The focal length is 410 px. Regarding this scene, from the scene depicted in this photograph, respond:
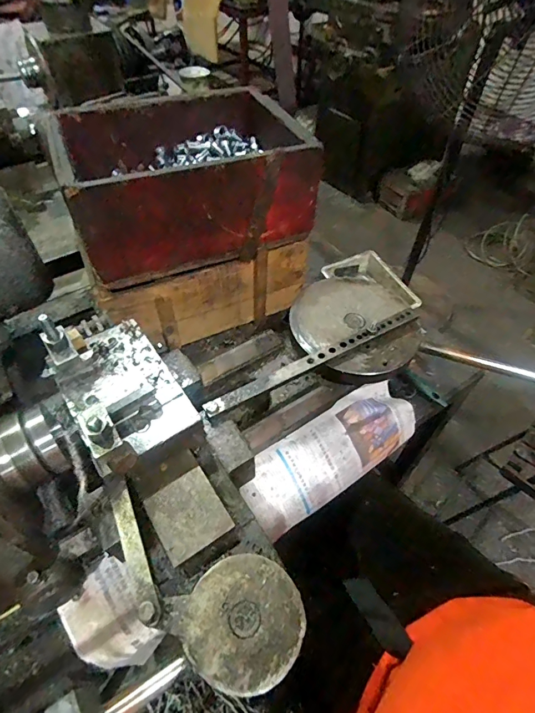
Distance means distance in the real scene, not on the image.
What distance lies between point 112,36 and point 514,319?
184.7 cm

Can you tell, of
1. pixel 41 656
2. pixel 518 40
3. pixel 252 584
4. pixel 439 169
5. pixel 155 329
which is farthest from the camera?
pixel 439 169

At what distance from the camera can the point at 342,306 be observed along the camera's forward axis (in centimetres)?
61.7

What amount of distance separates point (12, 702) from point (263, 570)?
14.02 inches

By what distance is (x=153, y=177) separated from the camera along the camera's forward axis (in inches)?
19.62

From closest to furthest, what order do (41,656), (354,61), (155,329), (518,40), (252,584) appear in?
(252,584) → (41,656) → (155,329) → (518,40) → (354,61)

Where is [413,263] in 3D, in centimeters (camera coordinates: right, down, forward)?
(67.4, -42.9, 187.5)

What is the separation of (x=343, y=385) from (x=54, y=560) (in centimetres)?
39.4

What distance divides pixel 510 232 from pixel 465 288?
1.690ft

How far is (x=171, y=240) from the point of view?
1.871 feet

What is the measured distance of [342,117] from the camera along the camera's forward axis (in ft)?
7.524

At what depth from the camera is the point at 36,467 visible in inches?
14.32

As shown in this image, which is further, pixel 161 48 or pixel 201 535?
pixel 161 48

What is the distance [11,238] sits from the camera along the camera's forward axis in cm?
55.0

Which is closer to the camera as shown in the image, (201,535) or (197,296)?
(201,535)

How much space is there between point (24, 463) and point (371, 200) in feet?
8.392

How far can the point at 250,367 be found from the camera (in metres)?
0.595

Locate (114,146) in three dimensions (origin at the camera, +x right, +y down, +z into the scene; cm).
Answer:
(-25.3, -34.6, 66.9)

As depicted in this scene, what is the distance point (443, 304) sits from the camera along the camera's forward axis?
6.094 ft

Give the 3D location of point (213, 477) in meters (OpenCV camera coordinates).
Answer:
(-0.060, 0.134, 0.449)

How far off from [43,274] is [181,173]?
264 millimetres

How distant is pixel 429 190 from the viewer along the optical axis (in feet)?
7.615

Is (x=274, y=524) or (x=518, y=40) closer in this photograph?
(x=274, y=524)
